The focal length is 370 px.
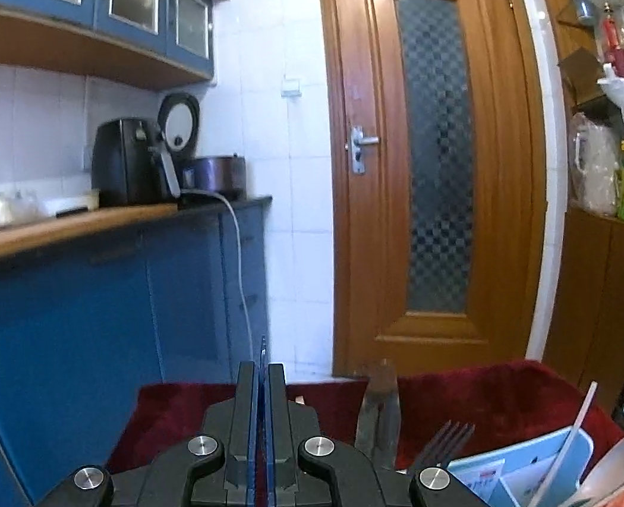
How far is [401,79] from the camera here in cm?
126.4

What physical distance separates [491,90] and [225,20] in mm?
1142

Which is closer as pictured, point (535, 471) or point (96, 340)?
point (535, 471)

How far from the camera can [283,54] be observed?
135.3 centimetres

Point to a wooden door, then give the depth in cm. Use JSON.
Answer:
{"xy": [433, 156], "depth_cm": 130.6}

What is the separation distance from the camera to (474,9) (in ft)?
3.714

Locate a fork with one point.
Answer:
(448, 441)

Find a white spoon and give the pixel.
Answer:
(614,462)

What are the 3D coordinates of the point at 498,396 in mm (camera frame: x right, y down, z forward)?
(246, 177, 404)

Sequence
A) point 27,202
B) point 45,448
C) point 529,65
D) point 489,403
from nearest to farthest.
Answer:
1. point 489,403
2. point 45,448
3. point 27,202
4. point 529,65

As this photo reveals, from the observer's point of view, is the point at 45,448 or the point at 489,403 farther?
the point at 45,448

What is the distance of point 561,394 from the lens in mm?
383

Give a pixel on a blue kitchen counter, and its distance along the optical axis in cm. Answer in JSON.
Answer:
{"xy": [65, 251], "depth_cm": 52.9}

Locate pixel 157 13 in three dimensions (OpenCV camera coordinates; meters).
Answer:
(-0.496, -0.843, 0.985)

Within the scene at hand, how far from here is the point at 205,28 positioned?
1308 millimetres

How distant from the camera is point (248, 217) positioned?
133.3cm

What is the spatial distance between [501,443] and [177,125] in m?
1.442

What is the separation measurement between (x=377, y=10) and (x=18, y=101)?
1327mm

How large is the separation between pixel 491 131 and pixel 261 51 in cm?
97.1

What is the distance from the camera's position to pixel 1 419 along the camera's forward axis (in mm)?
370

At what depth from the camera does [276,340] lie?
1613 millimetres
